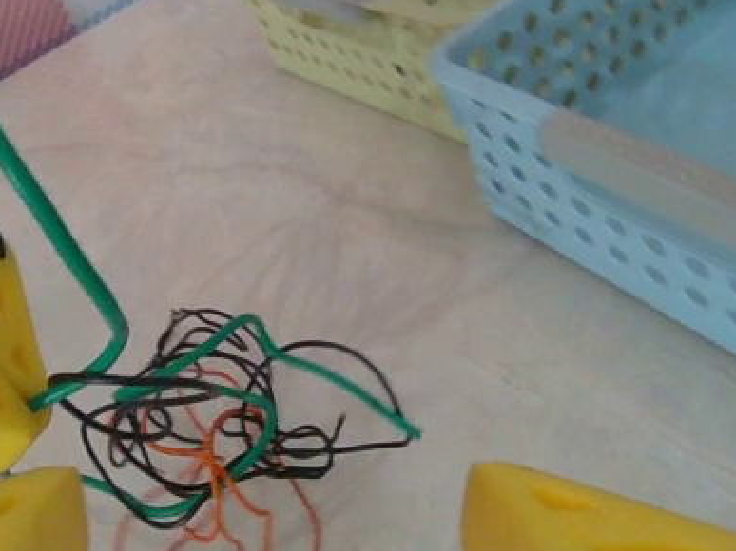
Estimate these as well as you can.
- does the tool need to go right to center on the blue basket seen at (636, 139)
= yes
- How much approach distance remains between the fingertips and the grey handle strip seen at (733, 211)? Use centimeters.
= 10.1
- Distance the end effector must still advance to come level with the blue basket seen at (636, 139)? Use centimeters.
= 13.6
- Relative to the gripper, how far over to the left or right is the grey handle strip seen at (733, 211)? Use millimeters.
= right: 117
